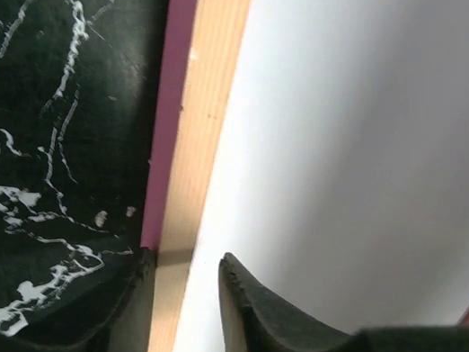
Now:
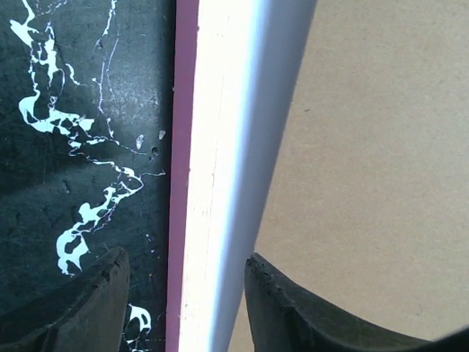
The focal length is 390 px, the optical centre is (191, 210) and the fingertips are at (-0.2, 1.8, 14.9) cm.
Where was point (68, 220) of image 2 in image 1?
[4, 298]
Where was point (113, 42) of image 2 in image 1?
[69, 106]
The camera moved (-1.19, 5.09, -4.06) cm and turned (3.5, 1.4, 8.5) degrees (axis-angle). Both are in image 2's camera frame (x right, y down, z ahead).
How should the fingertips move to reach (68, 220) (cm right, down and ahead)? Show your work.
In image 1: (4, 298)
Lens distortion: small
Corrected for the turn = (4, 298) rotated by (-3.5, -1.4, -8.5) degrees = (6, 353)
Disparity in y = 353 - 220 = 133 px
Pixels from centre = 353 - 210 = 143 px
Depth = (focal length * move down - pixels from centre * move ahead) / disparity = (390 * 5.09 - 143 * (-4.06)) / 133 = (1985.1 - (-580.58)) / 133 = 2565.68 / 133 = 19.3 cm
Right of the camera = (x - centre x) * depth / focal length = (68 - 191) * 19.3 / 390 = -6.1 cm
Down from the camera = (y - centre y) * depth / focal length = (220 - 210) * 19.3 / 390 = 0.5 cm
Offset = (right, down, depth) - fingertips = (-6.1, 0.5, 19.3) - (-0.2, 1.8, 14.9) = (-5.9, -1.3, 4.4) cm
Between the fingers? no
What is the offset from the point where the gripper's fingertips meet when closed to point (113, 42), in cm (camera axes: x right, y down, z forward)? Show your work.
In image 1: (69, 106)
Lens distortion: small
Corrected for the turn = (69, 106) rotated by (-3.5, -1.4, -8.5) degrees = (48, 150)
Disparity in y = 150 - 42 = 108 px
Pixels from centre = 150 - 210 = -60 px
Depth = (focal length * move down - pixels from centre * move ahead) / disparity = (390 * 5.09 - (-60) * (-4.06)) / 108 = (1985.1 - 243.6) / 108 = 1741.5 / 108 = 16.1 cm
Right of the camera = (x - centre x) * depth / focal length = (113 - 191) * 16.1 / 390 = -3.2 cm
Down from the camera = (y - centre y) * depth / focal length = (42 - 210) * 16.1 / 390 = -6.9 cm
Offset = (right, down, depth) - fingertips = (-3.2, -6.9, 16.1) - (-0.2, 1.8, 14.9) = (-3.0, -8.7, 1.2) cm
Between the fingers? no
